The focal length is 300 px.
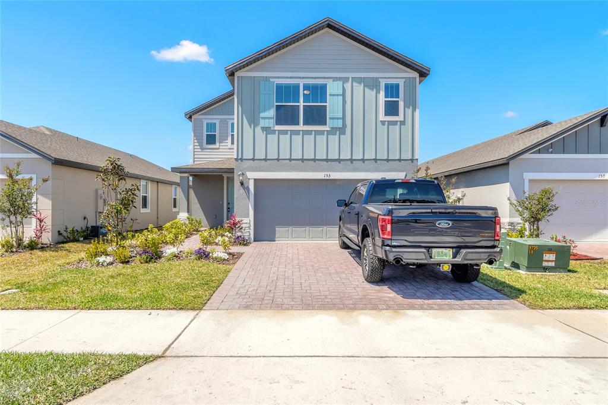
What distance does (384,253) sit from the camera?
5.21m

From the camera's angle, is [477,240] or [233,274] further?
[233,274]

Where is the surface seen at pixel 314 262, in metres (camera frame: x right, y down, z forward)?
(0.30, 1.63, 8.15)

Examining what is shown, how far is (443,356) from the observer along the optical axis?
3.40 metres

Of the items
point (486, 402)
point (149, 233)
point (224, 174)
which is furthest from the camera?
point (224, 174)

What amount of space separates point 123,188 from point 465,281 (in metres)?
14.2

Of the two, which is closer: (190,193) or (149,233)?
(149,233)

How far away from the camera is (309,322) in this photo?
4.30 meters

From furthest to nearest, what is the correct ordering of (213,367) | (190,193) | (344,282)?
1. (190,193)
2. (344,282)
3. (213,367)

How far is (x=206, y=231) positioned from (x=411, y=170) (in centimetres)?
766

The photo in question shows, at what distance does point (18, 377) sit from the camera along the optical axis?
292 centimetres

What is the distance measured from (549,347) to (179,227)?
11724 mm

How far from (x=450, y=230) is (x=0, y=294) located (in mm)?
8034

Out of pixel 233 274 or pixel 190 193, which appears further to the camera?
pixel 190 193

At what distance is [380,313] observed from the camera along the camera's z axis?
4.65 meters

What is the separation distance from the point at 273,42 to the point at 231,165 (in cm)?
534

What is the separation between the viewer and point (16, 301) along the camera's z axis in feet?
16.4

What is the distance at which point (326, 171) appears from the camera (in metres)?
11.2

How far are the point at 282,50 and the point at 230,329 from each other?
33.4ft

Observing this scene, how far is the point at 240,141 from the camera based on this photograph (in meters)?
11.2

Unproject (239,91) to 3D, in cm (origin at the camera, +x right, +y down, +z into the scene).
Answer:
(-240, -412, 1113)

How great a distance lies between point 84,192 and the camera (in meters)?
12.7

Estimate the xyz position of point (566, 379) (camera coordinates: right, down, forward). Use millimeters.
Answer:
(2643, 1783, 3008)
